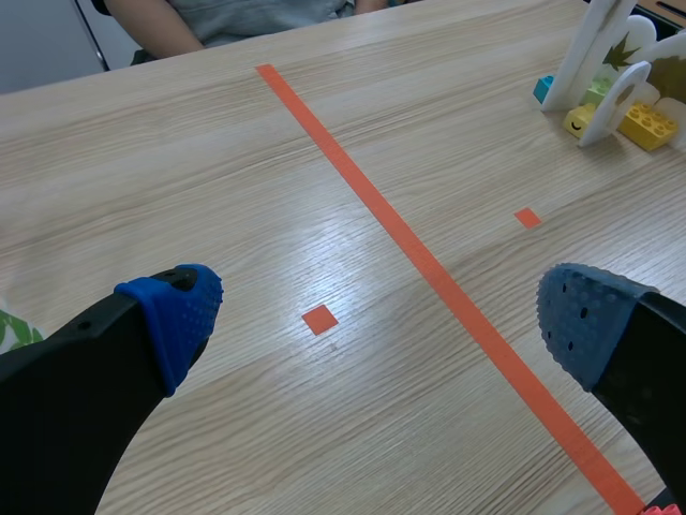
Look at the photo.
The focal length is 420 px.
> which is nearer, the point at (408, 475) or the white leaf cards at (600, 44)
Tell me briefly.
The point at (408, 475), I think.
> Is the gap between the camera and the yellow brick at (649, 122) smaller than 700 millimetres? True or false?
true
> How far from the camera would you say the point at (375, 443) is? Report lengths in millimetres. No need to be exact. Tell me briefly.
About 264 millimetres from the camera.
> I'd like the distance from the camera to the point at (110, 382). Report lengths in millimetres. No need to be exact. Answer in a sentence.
It's 77 millimetres away.
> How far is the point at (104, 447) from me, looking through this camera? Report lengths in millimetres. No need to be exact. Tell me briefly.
Close to 76 millimetres.
